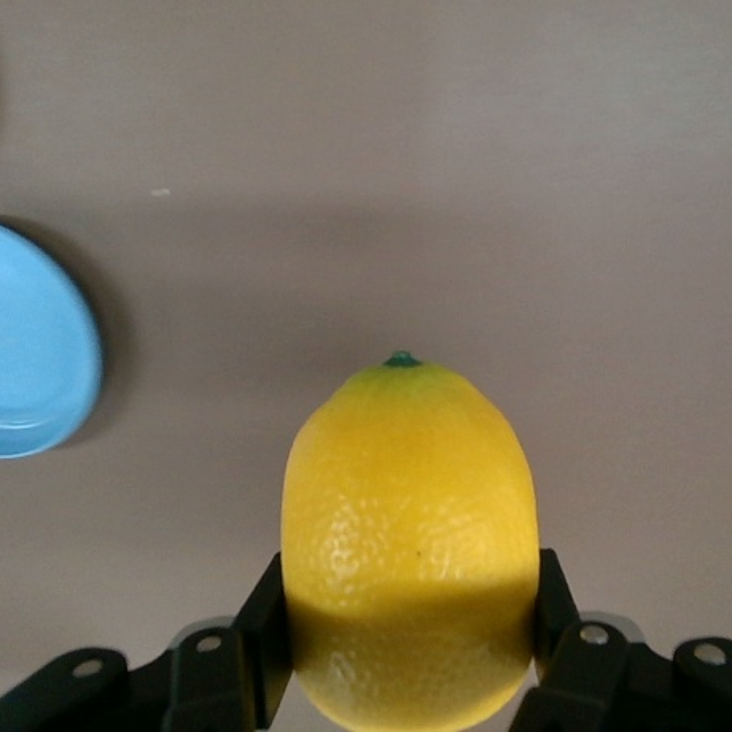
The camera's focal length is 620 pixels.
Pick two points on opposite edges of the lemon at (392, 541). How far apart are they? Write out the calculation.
Physical size: about 5.7 cm
Opposite edges: (282, 541), (538, 541)
Apparent size = 538 - 282 = 256 px
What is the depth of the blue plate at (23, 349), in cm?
50.9
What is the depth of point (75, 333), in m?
0.479
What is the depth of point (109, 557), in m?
0.557
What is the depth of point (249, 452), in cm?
51.5
